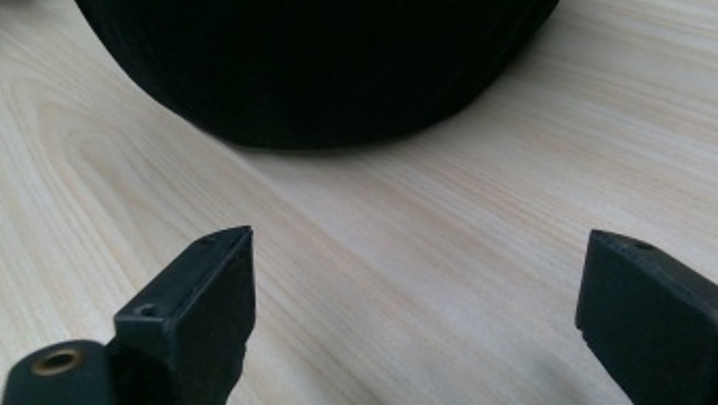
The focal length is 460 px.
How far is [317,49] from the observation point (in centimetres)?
13.8

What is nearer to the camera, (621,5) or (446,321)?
(446,321)

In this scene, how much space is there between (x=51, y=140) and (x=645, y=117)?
24.7 cm

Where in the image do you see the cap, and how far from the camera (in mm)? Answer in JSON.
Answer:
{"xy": [326, 39], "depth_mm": 136}

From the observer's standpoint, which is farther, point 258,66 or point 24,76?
point 24,76

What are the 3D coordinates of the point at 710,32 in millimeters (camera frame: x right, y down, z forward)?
(134, -65, 172)

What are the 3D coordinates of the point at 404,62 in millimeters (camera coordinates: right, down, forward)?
(15, -44, 146)

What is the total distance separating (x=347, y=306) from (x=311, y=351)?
1.6 centimetres

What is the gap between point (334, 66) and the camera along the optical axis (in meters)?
0.143

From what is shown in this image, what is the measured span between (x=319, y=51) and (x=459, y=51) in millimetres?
45

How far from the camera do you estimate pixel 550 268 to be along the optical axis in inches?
4.94

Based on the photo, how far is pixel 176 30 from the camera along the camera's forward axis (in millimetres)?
134

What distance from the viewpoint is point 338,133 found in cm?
16.3

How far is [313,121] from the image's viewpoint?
158 mm

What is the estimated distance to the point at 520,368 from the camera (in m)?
0.111

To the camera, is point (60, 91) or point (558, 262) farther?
point (60, 91)

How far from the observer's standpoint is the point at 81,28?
28.5 cm

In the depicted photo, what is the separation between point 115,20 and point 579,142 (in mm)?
151
